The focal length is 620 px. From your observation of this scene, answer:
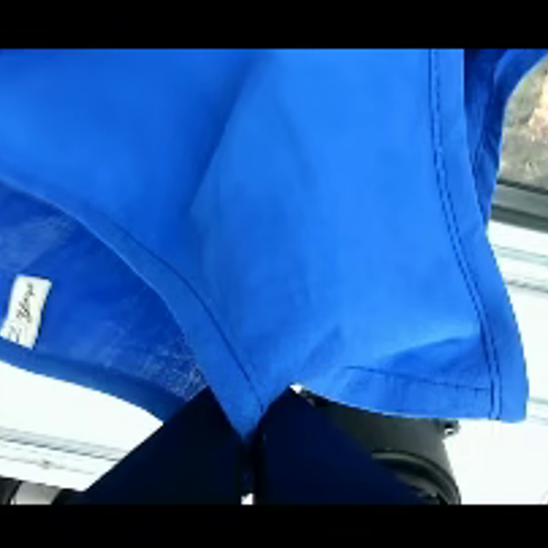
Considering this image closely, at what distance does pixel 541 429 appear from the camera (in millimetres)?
475

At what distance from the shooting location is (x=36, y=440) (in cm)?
49.8

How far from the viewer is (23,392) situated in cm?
47.5

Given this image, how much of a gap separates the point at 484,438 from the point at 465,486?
0.173ft

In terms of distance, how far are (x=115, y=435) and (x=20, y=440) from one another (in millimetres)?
82

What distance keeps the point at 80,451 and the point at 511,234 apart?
36.8 cm

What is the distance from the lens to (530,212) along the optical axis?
15.75 inches

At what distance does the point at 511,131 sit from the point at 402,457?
0.664 feet

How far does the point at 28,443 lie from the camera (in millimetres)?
500

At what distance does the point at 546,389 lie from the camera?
0.458 m

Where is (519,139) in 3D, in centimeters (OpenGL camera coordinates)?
(14.3, 7.8, -37.7)

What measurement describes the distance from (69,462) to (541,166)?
1.366ft

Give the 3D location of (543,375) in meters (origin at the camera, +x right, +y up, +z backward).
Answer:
(0.193, -0.073, -0.453)

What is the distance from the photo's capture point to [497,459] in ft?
1.610

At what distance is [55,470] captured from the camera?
0.510 m

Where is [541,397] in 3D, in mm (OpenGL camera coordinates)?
(196, -91, -462)

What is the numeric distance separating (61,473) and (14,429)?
5.5 cm

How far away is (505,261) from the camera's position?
16.32 inches
